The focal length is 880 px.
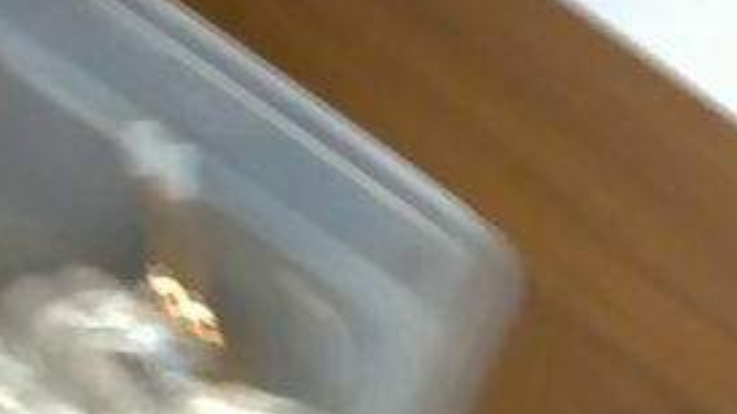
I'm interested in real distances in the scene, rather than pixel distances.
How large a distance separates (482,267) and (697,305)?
111 mm

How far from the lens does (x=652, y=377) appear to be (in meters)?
0.42

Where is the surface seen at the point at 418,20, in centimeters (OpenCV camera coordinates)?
(2.3, -9.4, 45.7)

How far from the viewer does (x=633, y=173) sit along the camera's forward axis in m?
0.46

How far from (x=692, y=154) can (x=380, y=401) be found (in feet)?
0.71

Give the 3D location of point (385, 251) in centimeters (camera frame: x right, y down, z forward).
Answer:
(0.7, 2.1, 40.4)

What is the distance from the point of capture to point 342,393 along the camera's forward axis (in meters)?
0.37

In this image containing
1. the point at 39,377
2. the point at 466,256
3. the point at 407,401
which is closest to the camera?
the point at 39,377

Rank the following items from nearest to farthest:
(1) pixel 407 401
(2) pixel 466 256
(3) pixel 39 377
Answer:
1. (3) pixel 39 377
2. (1) pixel 407 401
3. (2) pixel 466 256

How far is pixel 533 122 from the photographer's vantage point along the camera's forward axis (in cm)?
45.5

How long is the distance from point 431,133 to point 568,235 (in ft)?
0.27

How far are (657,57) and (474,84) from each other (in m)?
0.11

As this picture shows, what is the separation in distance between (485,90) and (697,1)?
0.11 metres

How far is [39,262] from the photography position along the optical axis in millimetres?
355

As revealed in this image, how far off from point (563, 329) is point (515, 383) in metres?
0.04

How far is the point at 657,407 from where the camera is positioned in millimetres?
418

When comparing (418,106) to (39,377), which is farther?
(418,106)

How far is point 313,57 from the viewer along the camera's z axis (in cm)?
43.1

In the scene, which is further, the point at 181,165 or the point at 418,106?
the point at 418,106

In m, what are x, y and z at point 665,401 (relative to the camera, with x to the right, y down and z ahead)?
(0.135, 0.091, 0.420)

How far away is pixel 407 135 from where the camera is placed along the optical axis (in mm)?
430

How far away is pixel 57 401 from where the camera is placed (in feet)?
0.96

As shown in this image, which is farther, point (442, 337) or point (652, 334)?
point (652, 334)
